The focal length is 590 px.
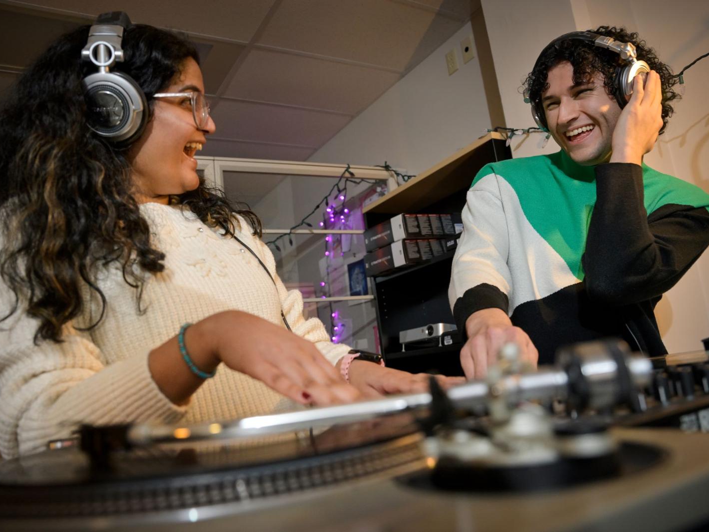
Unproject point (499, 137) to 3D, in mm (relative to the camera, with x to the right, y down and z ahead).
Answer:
(531, -468, 2151)

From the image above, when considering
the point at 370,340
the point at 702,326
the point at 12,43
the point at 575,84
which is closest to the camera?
the point at 575,84

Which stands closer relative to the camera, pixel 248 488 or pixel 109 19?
pixel 248 488

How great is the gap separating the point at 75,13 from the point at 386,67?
5.13 feet

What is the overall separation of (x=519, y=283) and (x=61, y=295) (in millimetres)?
887

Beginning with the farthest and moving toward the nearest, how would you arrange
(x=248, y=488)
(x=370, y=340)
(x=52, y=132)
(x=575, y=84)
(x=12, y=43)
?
(x=370, y=340) → (x=12, y=43) → (x=575, y=84) → (x=52, y=132) → (x=248, y=488)

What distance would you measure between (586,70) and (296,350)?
1.04 meters

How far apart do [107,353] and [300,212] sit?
3.56m

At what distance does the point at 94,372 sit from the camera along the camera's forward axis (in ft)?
2.29

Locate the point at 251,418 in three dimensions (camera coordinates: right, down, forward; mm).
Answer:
(-60, 89, 343)

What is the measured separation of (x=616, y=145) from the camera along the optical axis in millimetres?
1146

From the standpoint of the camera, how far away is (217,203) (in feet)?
3.66

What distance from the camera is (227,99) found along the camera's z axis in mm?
3407

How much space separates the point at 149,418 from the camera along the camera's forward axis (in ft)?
2.01

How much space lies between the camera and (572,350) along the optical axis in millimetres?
316

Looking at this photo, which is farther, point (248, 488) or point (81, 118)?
point (81, 118)

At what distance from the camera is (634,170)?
109 cm

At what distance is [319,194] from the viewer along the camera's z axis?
402 cm

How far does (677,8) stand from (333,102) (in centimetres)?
209

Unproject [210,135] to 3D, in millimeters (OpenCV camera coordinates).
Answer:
(-932, -843, 3806)

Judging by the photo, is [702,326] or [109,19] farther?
[702,326]

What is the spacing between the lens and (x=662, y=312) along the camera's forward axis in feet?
5.82

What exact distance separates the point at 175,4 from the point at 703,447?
8.79 feet
